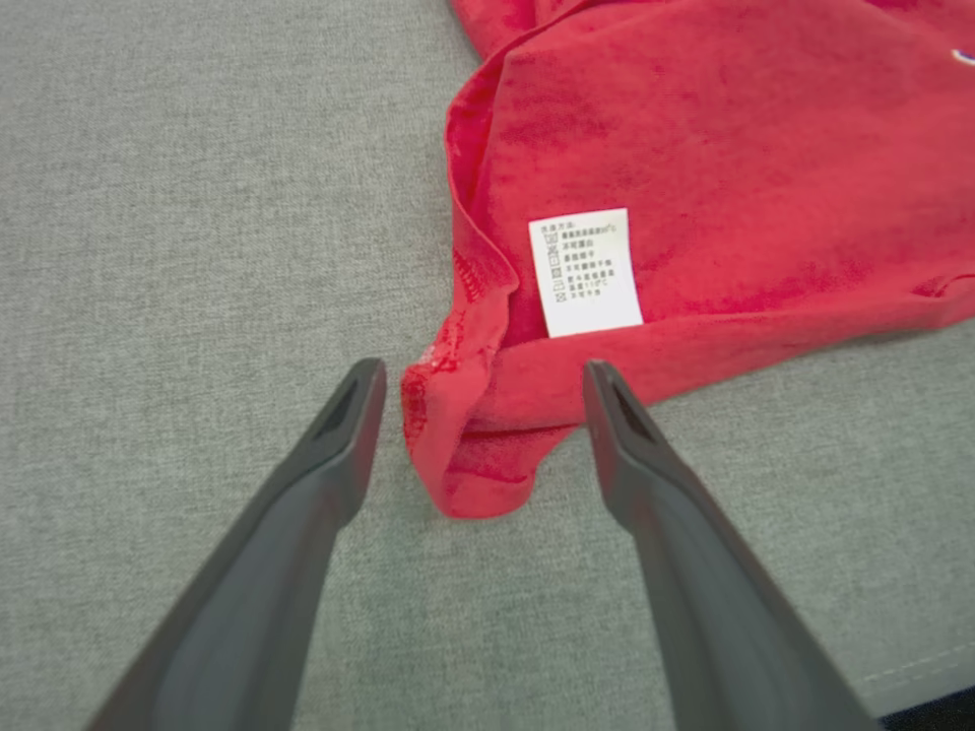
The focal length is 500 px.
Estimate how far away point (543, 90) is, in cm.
13.1
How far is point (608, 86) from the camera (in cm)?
13.1
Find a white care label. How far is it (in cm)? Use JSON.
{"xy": [585, 271], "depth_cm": 13.2}
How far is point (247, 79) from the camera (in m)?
0.182
